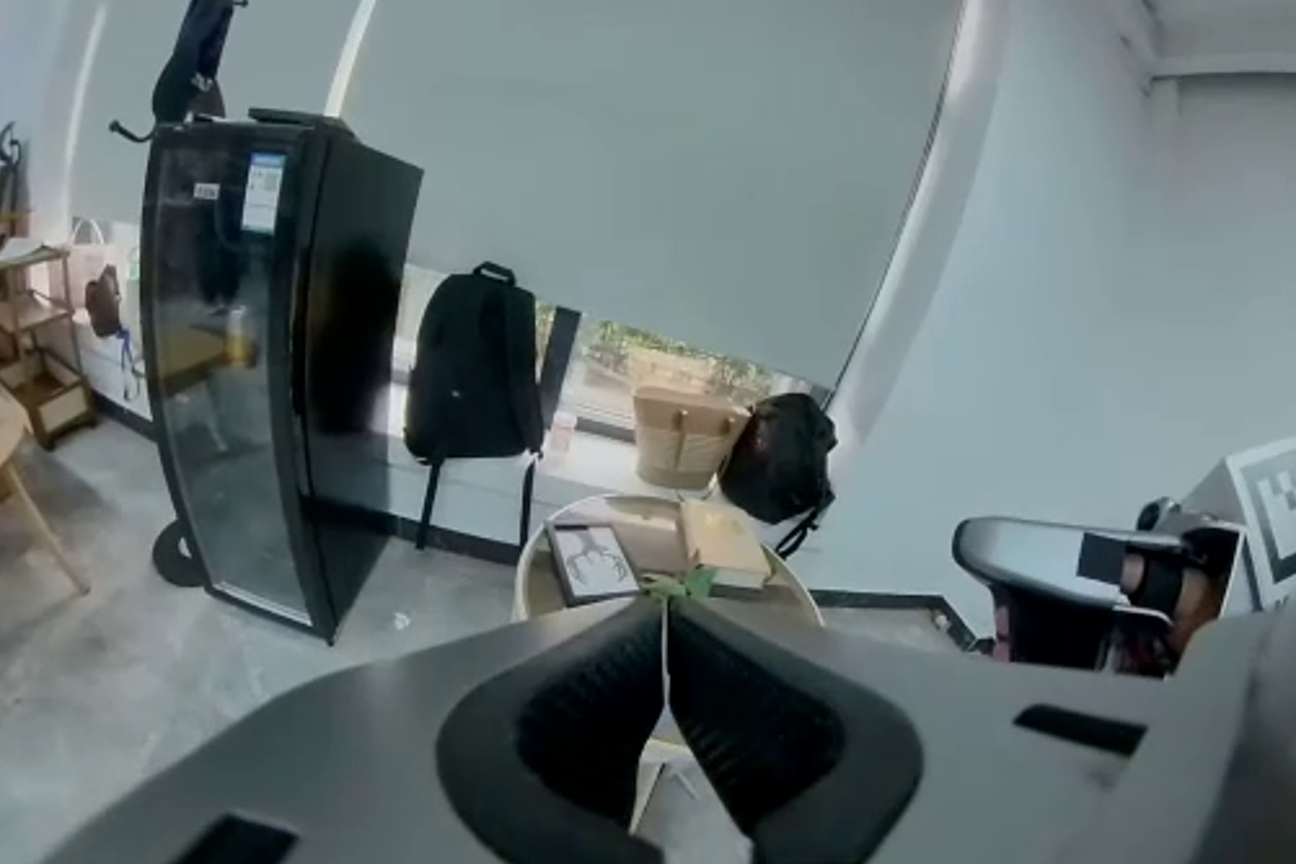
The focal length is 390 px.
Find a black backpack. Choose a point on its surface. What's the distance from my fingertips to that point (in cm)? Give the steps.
Where the fingertips would meet: pixel (689, 587), depth ≈ 11.0 cm
Black backpack: pixel (472, 394), depth ≈ 95.3 cm
Forward = object depth - fingertip depth = 95.3 - 11.0 = 84.3 cm
Right of the fingertips ≈ -49.9 cm
Down from the fingertips ≈ -8.8 cm
Distance = √(forward² + right² + down²) = √(84.3² + (-49.9)² + (-8.8)²) = 98.4 cm
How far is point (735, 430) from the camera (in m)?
1.17
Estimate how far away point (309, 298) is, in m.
0.50
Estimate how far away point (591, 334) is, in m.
1.31
